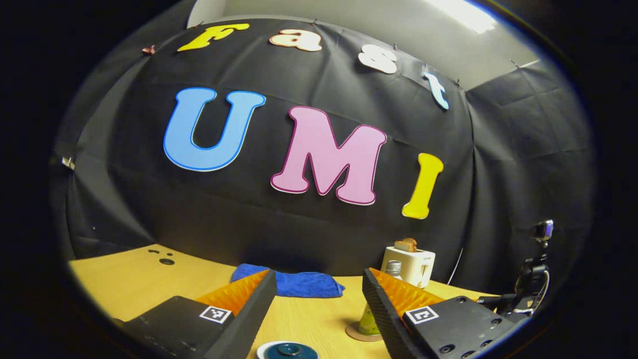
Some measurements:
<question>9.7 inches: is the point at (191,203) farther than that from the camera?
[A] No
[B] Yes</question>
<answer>[B]</answer>
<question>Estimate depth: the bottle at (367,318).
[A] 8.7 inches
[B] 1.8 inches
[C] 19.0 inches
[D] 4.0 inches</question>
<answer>[A]</answer>
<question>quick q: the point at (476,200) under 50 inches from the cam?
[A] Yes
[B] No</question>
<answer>[A]</answer>
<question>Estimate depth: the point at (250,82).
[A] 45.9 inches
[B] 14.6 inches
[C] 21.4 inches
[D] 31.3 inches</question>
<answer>[C]</answer>
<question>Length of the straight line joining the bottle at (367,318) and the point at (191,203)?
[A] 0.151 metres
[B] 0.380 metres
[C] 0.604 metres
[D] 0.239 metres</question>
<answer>[C]</answer>
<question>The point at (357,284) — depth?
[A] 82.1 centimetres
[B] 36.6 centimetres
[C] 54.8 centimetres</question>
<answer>[C]</answer>
